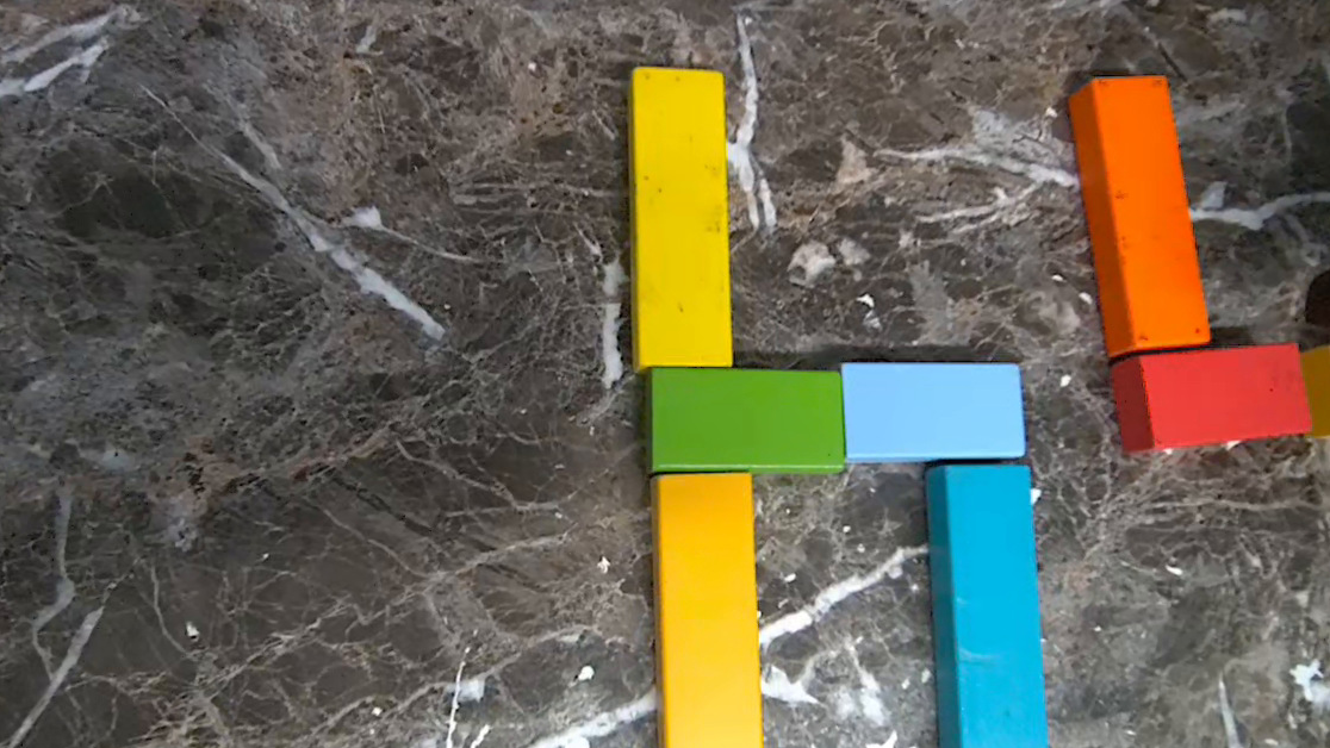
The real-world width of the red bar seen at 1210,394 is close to 3.0 cm.
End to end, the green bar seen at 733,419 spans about 6.0 cm.
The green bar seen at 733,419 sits 24.5 cm from the camera.
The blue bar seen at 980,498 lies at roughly 25.3 cm from the camera.
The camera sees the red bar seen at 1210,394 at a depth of 26.8 cm.
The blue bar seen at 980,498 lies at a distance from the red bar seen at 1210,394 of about 9.0 cm.
